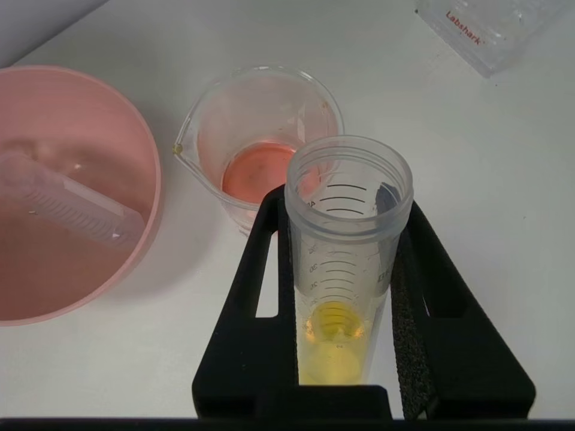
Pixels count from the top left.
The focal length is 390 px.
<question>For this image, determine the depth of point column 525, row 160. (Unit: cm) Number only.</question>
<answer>31.2</answer>
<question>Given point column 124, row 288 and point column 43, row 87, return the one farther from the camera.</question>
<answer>point column 124, row 288</answer>
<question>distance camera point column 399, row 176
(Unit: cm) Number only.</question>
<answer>11.0</answer>
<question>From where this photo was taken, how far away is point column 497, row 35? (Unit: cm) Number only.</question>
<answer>32.9</answer>
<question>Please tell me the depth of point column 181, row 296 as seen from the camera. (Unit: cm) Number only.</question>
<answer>29.1</answer>
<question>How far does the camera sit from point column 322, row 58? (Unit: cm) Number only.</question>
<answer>32.2</answer>
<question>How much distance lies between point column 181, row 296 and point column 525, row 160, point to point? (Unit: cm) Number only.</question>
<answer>29.8</answer>
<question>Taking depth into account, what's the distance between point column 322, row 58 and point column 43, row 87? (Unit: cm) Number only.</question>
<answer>20.4</answer>
